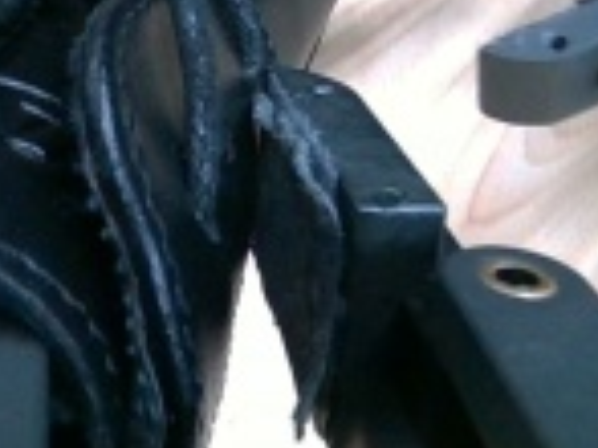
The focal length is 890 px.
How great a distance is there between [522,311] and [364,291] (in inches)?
0.49

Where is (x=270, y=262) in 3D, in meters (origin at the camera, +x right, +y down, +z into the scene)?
(-0.003, 0.004, 0.093)

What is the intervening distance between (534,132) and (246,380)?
11.6 centimetres

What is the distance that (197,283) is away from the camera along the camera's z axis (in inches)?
3.16

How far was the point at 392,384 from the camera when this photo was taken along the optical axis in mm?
86

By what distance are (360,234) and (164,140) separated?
2.0cm

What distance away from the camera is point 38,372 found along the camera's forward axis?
0.064m

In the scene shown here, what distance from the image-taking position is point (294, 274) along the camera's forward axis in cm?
8.6

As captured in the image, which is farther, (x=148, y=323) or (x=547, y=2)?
(x=547, y=2)

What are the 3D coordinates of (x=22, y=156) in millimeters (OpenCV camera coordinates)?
(-24, -6, 73)

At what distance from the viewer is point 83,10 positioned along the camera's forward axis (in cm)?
8.3

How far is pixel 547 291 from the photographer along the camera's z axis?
78 millimetres

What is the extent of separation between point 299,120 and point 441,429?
0.031 m

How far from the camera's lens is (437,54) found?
0.247 meters

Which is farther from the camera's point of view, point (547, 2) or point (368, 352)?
point (547, 2)

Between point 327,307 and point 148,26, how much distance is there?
31 mm

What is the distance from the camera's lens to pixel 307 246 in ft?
0.270

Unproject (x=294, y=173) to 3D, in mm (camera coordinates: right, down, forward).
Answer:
(-1, -5, 84)

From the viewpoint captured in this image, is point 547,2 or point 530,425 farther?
point 547,2

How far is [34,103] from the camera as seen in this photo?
0.250 feet

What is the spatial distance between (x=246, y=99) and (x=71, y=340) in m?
0.036
